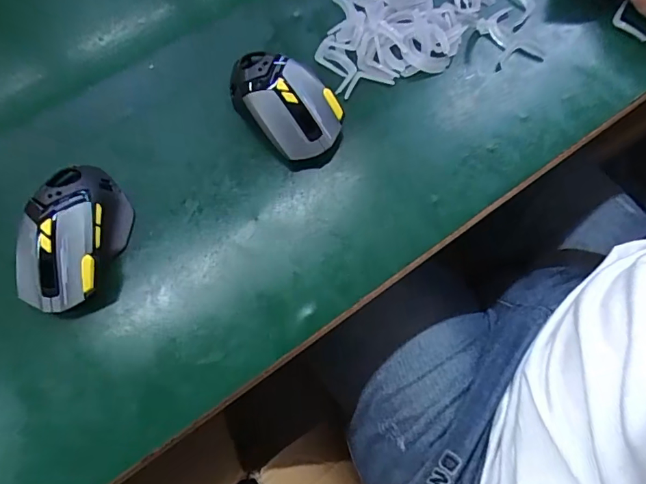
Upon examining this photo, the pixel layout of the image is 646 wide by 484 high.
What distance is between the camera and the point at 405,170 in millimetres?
396

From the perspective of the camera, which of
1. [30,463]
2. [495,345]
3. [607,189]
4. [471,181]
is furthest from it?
[607,189]

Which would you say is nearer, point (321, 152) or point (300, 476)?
point (321, 152)

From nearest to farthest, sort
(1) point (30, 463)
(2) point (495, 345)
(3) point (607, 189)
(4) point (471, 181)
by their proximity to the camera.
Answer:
(1) point (30, 463)
(4) point (471, 181)
(2) point (495, 345)
(3) point (607, 189)

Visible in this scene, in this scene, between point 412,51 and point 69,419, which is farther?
point 412,51

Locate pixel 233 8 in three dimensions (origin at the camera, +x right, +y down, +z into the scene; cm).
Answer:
(-8.9, -23.2, 46.0)

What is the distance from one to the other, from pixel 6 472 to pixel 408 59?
446mm

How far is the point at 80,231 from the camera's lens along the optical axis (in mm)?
333

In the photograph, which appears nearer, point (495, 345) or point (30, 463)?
point (30, 463)

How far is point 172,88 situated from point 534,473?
0.442 meters

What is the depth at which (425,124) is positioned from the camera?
41.0 centimetres

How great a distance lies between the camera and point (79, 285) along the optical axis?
0.334 metres

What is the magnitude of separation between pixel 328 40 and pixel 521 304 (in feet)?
1.017

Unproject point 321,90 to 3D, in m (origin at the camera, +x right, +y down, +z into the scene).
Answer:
(-0.001, -0.124, 0.379)

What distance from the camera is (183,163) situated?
39.9 cm

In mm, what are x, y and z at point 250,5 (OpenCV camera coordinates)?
(-71, -234, 459)

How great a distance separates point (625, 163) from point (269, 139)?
710 millimetres

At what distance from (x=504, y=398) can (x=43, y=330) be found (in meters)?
0.377

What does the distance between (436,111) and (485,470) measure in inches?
12.53

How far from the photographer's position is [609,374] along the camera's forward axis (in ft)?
1.027

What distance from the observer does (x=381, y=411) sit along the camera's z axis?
44.0cm

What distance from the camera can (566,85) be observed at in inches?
16.34

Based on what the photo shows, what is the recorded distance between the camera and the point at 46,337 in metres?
0.340
